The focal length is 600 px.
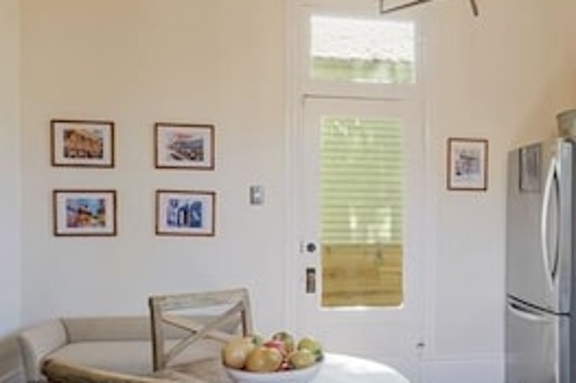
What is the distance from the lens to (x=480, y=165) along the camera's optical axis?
162 inches

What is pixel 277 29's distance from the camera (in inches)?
164

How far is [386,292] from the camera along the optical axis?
4.11 metres

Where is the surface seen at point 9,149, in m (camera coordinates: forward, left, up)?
(4.00, 1.60, 0.24)

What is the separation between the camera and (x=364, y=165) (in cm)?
413

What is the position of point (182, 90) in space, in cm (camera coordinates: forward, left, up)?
(416, 64, 65)

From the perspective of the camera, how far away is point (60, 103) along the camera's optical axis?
163 inches

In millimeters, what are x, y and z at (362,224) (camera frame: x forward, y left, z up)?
(4127, -541, -230)

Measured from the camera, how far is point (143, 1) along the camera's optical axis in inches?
164

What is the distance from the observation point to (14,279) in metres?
4.03

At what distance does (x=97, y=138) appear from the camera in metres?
4.13

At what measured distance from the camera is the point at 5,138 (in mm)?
3943

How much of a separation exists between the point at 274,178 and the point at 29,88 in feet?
5.22

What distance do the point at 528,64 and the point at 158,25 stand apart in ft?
8.32

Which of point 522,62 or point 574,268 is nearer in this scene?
point 574,268

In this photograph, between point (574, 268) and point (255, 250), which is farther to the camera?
point (255, 250)

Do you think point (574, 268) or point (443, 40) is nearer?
point (574, 268)

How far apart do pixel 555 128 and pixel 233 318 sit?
2819mm

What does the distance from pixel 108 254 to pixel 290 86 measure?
1601mm

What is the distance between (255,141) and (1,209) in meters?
1.52

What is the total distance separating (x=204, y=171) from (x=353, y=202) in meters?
1.00
